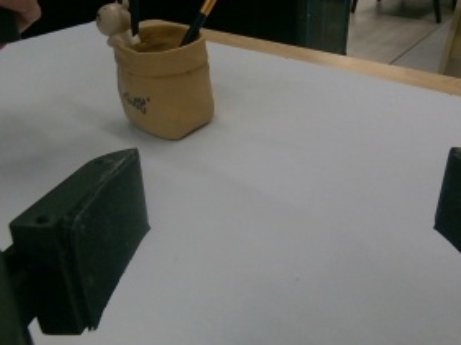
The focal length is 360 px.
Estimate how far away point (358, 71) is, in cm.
47.0
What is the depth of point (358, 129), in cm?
31.3
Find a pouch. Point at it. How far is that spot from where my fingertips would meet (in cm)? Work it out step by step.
Where the fingertips would meet: at (300, 200), depth ≈ 11.2 cm
Pouch: at (164, 82), depth ≈ 27.2 cm
Ahead = object depth − fingertip depth = 27.2 − 11.2 = 16.0 cm
Right of the fingertips ≈ -9.2 cm
Down from the fingertips ≈ -8.1 cm
Total distance = √(ahead² + right² + down²) = √(16.0² + (-9.2)² + (-8.1)²) = 20.2 cm
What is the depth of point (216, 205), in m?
0.241
